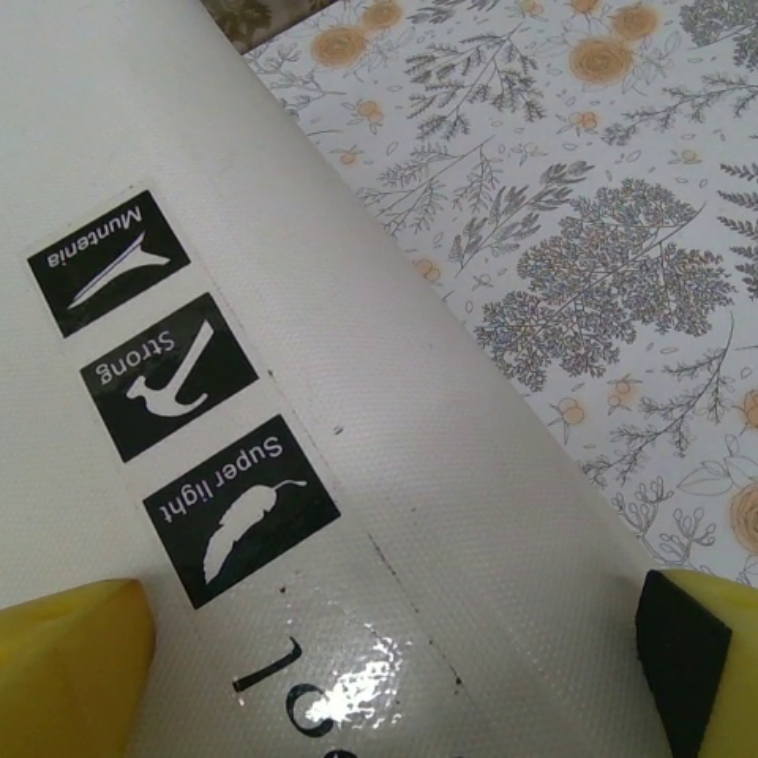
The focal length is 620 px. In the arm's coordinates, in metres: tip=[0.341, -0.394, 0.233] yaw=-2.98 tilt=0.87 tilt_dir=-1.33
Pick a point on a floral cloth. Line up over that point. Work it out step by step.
Floral cloth: at (634, 188)
Spot straight below the gripper: (398, 606)
Error right in the picture ≈ 0.127 m
Error up in the picture ≈ 0.245 m
Picture right, in the arm's axes = (cos(yaw), sin(yaw)) = (cos(-2.98), sin(-2.98)) = (-0.987, -0.161)
Picture up, in the arm's axes = (-sin(yaw), cos(yaw)) = (0.161, -0.987)
Move = error right × picture right + error up × picture up = 0.127 × (-0.987, -0.161) + 0.245 × (0.161, -0.987) = (-0.086, -0.262) m
New position = tip + move = (0.341, -0.394) + (-0.086, -0.262) = (0.255, -0.656) m
Distance to move = √((-0.086)² + (-0.262)²) = 0.276 m
Lined up before the move (within 0.02 m)? 0.276 ≥ 0.02, so no
